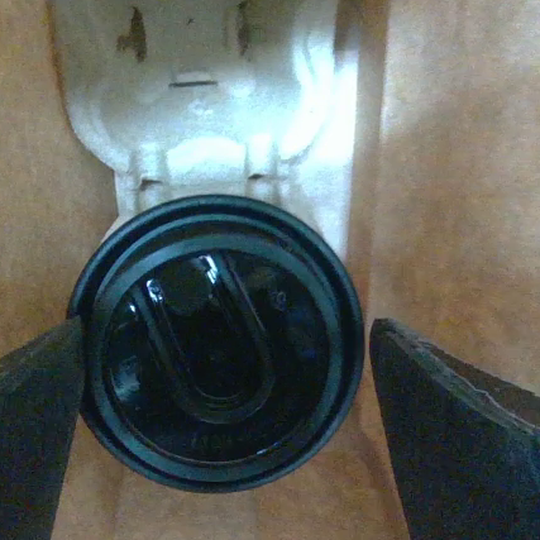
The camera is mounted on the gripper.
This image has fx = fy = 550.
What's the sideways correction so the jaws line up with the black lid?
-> 0.3cm left
